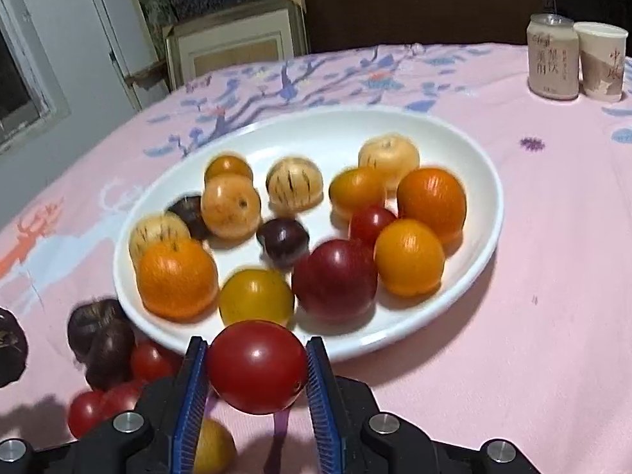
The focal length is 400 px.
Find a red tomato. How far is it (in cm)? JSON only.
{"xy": [257, 375], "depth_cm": 10.6}
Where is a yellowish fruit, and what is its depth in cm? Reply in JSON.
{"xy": [214, 451], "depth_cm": 15.1}
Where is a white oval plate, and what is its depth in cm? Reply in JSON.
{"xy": [480, 255], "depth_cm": 16.3}
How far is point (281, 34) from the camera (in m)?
1.266
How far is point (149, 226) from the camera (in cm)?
24.4
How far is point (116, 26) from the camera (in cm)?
137.2
